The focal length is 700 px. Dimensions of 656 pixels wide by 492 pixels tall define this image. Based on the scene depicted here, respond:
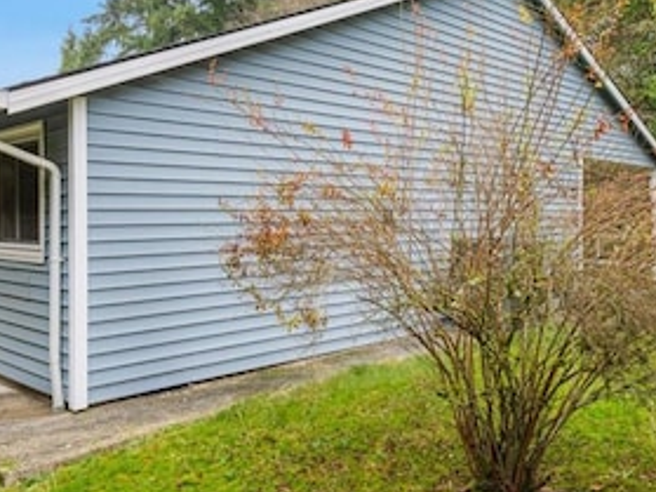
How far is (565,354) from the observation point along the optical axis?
323 centimetres

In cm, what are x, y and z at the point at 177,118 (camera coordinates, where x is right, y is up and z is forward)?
(-130, 113, 616)

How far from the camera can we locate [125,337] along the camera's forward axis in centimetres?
590

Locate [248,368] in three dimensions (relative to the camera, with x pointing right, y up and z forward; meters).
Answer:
(-0.74, -1.13, 6.79)

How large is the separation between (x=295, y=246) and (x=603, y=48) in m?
2.48

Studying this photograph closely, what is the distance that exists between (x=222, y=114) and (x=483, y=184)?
3739 mm

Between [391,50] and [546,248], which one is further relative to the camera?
[391,50]

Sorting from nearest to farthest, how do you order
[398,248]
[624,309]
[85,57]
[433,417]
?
[624,309], [398,248], [433,417], [85,57]

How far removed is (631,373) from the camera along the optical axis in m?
3.07

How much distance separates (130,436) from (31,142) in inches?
108

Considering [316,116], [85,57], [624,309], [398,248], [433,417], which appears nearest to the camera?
[624,309]

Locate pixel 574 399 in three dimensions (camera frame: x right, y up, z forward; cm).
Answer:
(119, -73, 336)

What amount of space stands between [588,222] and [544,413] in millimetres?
1046

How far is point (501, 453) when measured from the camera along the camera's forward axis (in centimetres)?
370

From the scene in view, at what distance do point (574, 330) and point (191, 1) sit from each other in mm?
22181

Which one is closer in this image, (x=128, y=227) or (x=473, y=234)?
(x=473, y=234)

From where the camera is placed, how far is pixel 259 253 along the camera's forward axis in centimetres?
388

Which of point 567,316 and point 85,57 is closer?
point 567,316

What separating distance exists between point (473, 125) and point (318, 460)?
234cm

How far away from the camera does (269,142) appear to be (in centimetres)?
684

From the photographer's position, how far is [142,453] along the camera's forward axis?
4.73 meters

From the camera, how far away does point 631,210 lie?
311 centimetres

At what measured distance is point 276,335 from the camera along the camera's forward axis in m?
7.00
